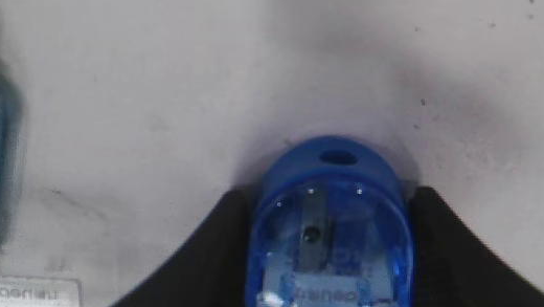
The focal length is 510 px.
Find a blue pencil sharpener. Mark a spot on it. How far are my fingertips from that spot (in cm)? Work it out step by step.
Where the fingertips would meet: at (325, 203), depth ≈ 12.1 cm
Blue pencil sharpener: at (332, 261), depth ≈ 10.6 cm
Ahead = object depth − fingertip depth = 10.6 − 12.1 = -1.5 cm
Right of the fingertips ≈ 0.1 cm
Down from the fingertips ≈ 0.9 cm
Total distance = √(ahead² + right² + down²) = √((-1.5)² + 0.1² + 0.9²) = 1.8 cm
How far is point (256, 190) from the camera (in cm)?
12.1
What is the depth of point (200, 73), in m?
0.11
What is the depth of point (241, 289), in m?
0.10
